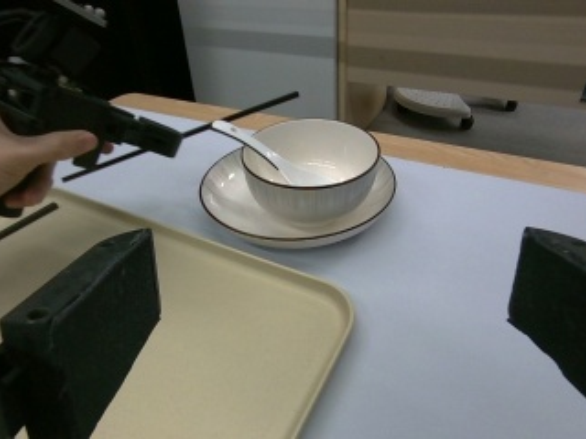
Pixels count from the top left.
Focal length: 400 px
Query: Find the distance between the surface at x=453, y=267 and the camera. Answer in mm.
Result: The depth is 310 mm.
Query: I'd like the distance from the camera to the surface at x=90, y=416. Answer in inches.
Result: Roughly 2.7 in from the viewpoint.
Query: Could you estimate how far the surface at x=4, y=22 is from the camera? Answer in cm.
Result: The camera is 27.0 cm from the surface at x=4, y=22.
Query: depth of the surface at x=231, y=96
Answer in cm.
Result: Estimated at 173.3 cm.
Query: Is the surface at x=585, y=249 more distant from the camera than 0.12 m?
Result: no
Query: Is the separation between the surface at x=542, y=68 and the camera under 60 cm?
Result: no
